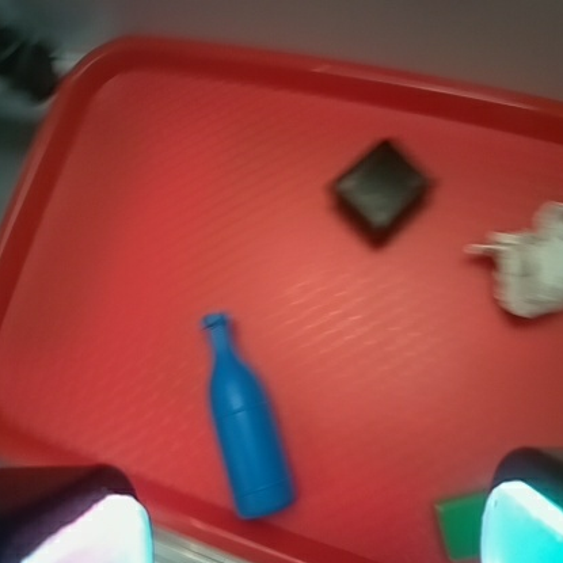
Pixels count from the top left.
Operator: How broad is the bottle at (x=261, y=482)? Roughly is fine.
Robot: 31 mm
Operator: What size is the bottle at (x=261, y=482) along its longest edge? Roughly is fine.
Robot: 113 mm
